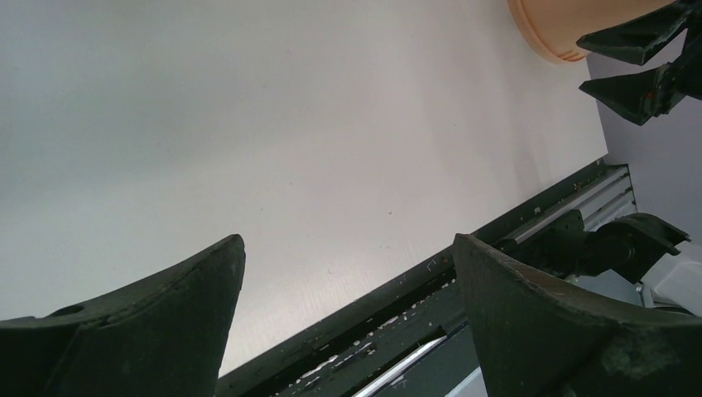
Q: From the camera's point of view, how much farther is point <222, 52> than point <590, 330>? Report lengths in mm. Digits only.
A: 250
Q: What's the 3D distance point <222, 52> to point <463, 22>? Report lengths in mm. Digits only.
A: 328
Q: What's the distance to point <505, 123> from the camera position? Report lengths in mm. Digits only.
A: 510
Q: depth from camera for point <153, 224>
Report lengths in mm. Digits only.
A: 281
Q: Range to point <463, 22>? Report lengths in mm. Digits only.
A: 476
